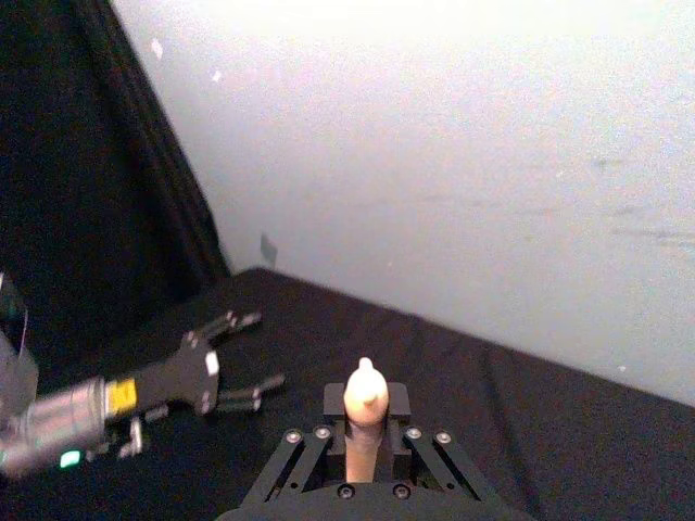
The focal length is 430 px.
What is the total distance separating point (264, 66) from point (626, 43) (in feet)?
1.436

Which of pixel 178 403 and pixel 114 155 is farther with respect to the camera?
pixel 114 155

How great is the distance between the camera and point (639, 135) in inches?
12.13

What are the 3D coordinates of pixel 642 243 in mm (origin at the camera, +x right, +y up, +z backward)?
(240, 14, -342)

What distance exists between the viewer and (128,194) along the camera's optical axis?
2.940 ft

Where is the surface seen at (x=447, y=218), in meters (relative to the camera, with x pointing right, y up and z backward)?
(0.115, 0.047, -0.479)

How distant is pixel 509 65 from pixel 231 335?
34.8 centimetres

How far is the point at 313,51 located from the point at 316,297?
0.374 meters

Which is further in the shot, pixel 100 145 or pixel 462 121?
pixel 100 145

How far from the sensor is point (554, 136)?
35.2 cm

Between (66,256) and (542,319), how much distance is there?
2.812 feet

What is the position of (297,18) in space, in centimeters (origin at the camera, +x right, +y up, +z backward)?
(-5.6, 28.4, -49.7)

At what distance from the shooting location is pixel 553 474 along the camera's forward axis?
346 millimetres

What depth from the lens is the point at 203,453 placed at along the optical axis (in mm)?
470

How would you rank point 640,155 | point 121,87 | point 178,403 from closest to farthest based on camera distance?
point 640,155, point 178,403, point 121,87

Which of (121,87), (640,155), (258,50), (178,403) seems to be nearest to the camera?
(640,155)

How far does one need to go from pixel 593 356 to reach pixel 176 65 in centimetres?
78.1

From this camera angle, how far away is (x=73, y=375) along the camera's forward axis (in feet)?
2.402

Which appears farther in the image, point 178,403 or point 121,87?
point 121,87

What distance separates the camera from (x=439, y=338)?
53.5 cm

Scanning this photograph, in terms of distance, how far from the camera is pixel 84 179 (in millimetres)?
840

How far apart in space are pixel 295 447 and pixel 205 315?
690 millimetres

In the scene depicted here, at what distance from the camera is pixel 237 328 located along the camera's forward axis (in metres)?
0.417
